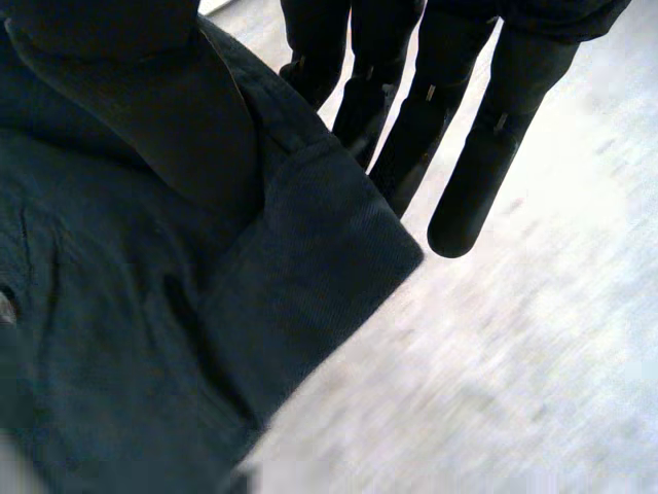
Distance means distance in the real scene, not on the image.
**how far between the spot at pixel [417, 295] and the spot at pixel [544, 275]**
~18.4cm

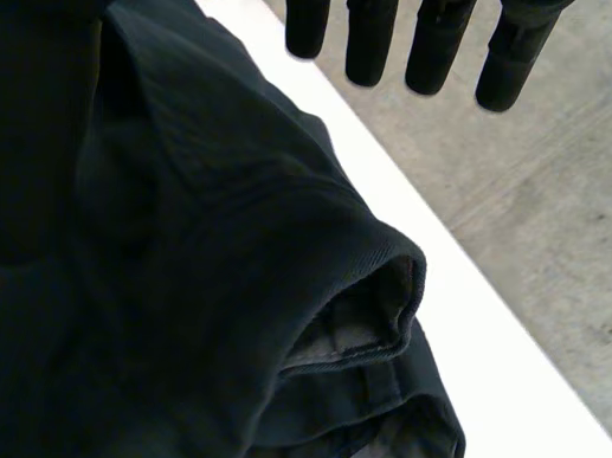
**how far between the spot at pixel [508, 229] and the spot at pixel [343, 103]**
~30.6cm

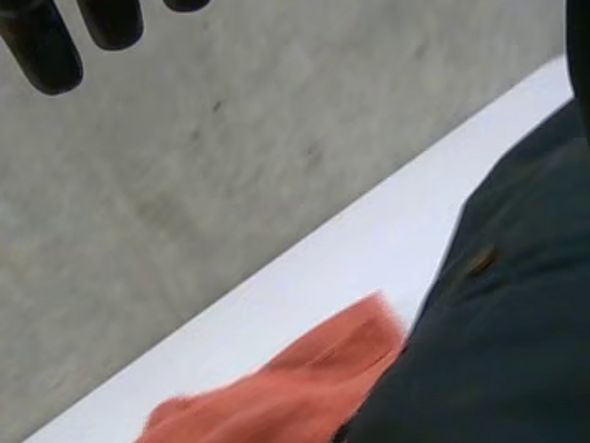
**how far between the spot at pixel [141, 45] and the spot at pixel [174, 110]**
~6.6cm

